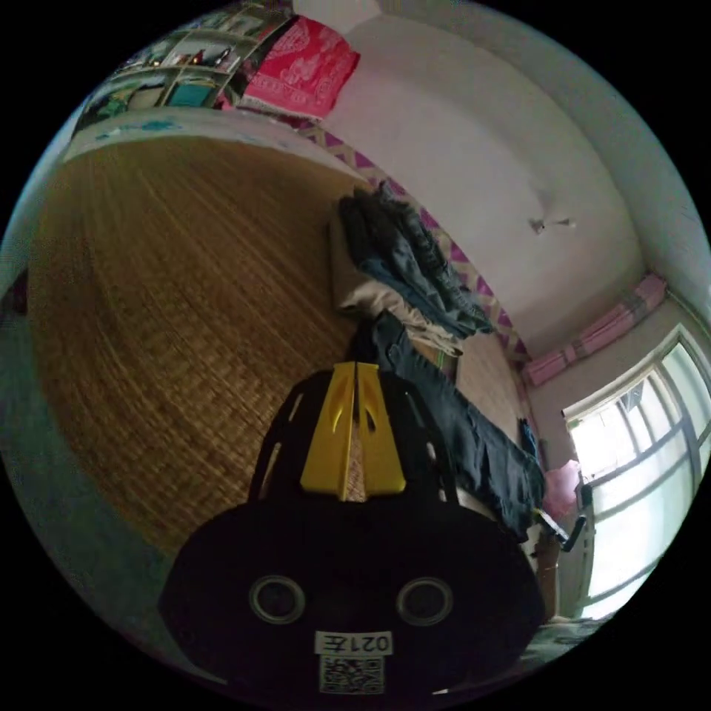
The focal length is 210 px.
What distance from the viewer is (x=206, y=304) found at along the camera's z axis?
0.205 metres

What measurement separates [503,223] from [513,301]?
34.69 inches

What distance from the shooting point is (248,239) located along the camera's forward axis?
0.297 m

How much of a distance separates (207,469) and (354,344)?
10.76 inches

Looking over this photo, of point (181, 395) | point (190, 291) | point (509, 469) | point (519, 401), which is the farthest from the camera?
point (519, 401)

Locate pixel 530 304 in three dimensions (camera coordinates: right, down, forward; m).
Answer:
(1.973, -0.678, 1.884)

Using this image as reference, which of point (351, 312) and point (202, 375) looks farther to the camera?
point (351, 312)

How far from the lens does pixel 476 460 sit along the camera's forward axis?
45.9 cm

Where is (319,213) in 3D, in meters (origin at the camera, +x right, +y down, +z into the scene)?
(-0.119, -0.447, 0.527)

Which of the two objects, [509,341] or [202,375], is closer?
[202,375]

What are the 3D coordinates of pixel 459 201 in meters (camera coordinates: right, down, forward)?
(0.978, -1.578, 1.548)

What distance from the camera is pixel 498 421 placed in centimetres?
75.8

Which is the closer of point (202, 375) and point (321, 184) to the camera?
point (202, 375)

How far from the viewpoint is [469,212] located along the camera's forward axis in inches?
62.27

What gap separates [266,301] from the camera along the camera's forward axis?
0.269 meters

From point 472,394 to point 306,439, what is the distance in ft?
2.357

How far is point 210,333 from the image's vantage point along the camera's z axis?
0.196m

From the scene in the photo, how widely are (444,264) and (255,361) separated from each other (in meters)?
0.385

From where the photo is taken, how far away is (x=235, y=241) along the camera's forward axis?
275 millimetres

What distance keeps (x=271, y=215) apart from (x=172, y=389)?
0.417 metres

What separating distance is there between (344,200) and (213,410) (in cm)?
57.3

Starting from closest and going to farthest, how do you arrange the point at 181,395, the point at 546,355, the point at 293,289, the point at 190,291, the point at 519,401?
the point at 181,395
the point at 190,291
the point at 293,289
the point at 519,401
the point at 546,355

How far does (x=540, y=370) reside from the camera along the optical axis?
6.128ft
